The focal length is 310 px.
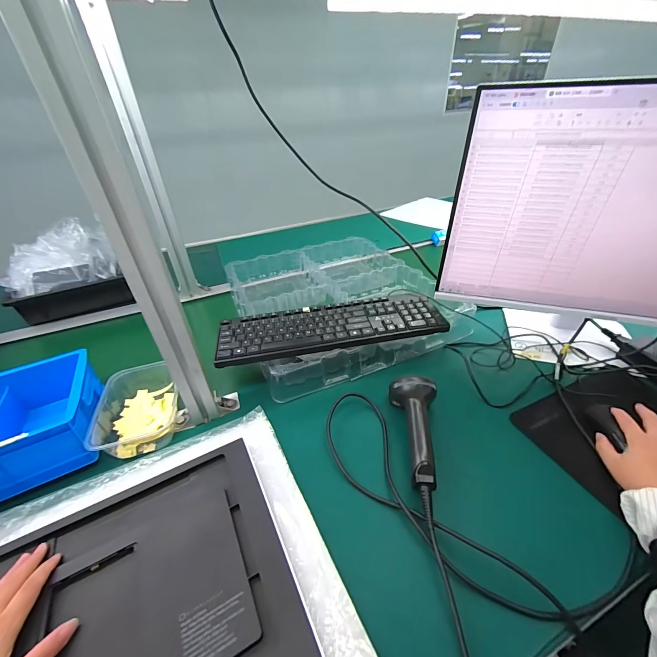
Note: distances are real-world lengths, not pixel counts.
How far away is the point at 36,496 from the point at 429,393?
0.529 metres

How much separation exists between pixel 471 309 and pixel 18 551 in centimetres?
73.5

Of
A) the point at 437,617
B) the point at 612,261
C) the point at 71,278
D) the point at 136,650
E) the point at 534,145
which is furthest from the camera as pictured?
the point at 71,278

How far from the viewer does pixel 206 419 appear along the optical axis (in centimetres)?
49.4

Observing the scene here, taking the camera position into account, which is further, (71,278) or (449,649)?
(71,278)

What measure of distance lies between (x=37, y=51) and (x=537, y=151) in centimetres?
52.1

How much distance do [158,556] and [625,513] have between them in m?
0.515

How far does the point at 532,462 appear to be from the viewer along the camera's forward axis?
428 mm

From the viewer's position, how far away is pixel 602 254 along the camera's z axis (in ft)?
1.507

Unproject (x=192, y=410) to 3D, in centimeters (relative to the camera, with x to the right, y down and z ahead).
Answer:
(-20.7, 12.5, 47.2)

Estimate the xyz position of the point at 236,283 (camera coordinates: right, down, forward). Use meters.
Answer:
(-0.231, -0.112, 0.780)

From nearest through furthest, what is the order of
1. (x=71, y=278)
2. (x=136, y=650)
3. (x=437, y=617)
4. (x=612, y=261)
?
(x=136, y=650) → (x=437, y=617) → (x=612, y=261) → (x=71, y=278)

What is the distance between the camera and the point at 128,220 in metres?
0.313

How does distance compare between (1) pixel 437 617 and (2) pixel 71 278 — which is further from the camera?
(2) pixel 71 278

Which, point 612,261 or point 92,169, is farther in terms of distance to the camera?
point 612,261

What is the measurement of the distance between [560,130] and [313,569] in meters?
0.585

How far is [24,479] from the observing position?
40.2cm

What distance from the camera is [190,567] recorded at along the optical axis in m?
0.315

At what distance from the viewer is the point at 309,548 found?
0.341 meters

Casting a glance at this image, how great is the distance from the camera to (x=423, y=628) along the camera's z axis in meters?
0.297

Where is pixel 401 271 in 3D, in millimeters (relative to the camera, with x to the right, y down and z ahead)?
(186, -147, 798)

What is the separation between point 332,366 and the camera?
0.554m

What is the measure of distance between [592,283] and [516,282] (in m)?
0.106
